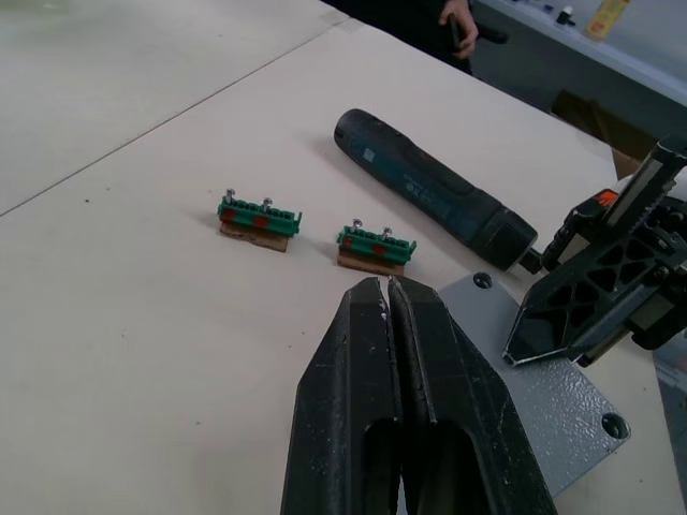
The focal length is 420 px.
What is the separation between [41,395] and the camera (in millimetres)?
168

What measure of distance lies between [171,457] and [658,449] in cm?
26.5

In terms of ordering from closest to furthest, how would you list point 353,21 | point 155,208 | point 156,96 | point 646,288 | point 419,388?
1. point 419,388
2. point 646,288
3. point 155,208
4. point 156,96
5. point 353,21

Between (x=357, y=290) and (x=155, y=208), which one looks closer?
(x=357, y=290)

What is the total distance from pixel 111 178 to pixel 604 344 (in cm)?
27.7

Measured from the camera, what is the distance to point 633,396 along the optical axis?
265 millimetres

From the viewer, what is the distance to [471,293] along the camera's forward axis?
0.162 metres

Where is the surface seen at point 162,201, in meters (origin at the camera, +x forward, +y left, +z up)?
(0.255, 0.111, 0.034)

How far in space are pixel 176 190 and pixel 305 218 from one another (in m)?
0.083

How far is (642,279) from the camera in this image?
162mm

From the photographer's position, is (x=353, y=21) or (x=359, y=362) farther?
(x=353, y=21)

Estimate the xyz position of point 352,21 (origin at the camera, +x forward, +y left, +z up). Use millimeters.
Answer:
(565, -11, 318)

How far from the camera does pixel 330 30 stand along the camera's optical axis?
0.515 meters

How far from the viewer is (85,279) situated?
8.15 inches

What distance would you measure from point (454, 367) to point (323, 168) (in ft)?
0.899

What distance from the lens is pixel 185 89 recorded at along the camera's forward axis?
0.339m

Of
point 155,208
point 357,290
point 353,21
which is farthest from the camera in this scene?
point 353,21

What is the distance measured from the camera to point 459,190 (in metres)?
0.299

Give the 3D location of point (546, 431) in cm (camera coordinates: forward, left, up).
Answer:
(13.1, -6.4, -5.5)

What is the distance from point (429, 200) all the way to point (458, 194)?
0.021 metres

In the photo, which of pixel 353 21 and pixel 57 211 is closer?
pixel 57 211

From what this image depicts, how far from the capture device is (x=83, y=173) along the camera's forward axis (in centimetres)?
25.1

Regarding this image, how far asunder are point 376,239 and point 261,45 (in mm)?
281
